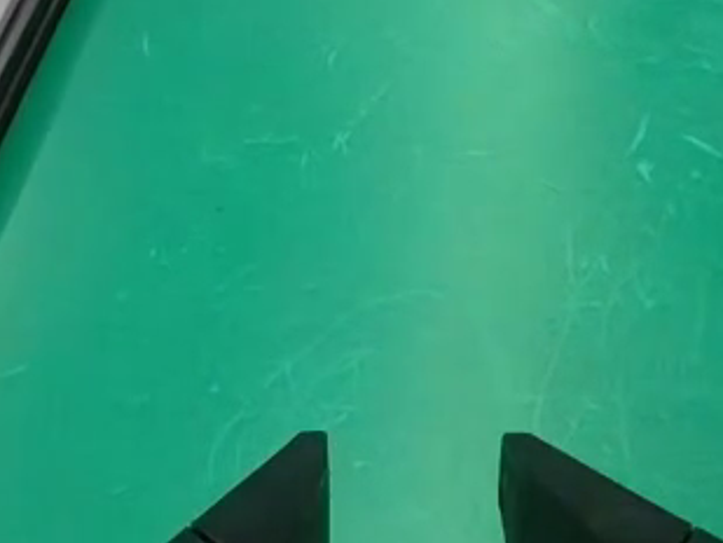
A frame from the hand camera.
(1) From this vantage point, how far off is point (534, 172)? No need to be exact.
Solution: 30 cm.
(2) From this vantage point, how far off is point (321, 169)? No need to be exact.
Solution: 32 cm.
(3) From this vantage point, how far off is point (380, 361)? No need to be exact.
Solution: 27 cm.
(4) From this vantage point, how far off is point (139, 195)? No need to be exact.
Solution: 34 cm.
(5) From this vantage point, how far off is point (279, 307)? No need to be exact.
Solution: 29 cm.
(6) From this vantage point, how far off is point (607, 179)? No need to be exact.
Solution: 29 cm.
